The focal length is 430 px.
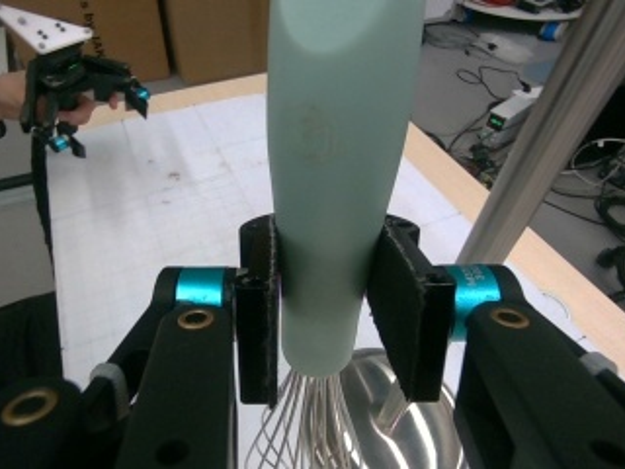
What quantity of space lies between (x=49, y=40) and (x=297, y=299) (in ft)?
1.544

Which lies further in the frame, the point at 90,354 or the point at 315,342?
the point at 90,354

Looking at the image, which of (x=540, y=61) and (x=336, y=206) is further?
(x=540, y=61)

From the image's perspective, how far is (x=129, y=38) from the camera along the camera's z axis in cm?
185.4

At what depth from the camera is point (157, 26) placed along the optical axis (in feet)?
6.179

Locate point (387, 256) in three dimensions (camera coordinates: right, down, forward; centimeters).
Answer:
(1.6, 0.5, 9.3)

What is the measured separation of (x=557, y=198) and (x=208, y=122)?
1.491 meters

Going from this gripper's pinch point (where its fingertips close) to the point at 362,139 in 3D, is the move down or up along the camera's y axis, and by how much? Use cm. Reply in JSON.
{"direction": "up", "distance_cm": 2.2}

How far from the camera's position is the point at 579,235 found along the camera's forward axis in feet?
5.117

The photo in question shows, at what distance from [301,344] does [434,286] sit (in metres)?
0.062

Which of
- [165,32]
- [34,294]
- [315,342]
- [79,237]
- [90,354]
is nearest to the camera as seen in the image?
[315,342]

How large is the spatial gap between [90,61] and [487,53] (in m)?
2.533

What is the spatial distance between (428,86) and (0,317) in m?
2.154

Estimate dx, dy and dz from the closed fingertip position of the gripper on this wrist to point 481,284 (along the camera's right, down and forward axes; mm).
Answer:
(30, 3, -33)

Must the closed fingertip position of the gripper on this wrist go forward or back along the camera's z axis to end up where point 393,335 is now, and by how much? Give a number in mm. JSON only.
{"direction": "back", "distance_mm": 22}

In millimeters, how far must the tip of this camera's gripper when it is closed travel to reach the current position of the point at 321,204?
34

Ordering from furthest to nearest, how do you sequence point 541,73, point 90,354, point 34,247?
point 541,73
point 34,247
point 90,354

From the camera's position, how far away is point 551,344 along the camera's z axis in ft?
0.210

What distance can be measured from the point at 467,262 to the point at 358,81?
16.2 centimetres

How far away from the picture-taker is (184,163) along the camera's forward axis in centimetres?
62.0

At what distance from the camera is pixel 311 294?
0.330 ft

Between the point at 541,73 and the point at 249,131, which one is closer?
the point at 249,131

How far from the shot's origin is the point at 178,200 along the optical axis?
22.24 inches

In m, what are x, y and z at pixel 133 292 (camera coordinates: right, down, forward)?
(-0.200, 0.064, 0.459)

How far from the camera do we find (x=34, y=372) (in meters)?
0.507

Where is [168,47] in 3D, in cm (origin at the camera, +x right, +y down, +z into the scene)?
(-71.0, -92.1, 203.8)

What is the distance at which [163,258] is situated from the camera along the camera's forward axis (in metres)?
0.495
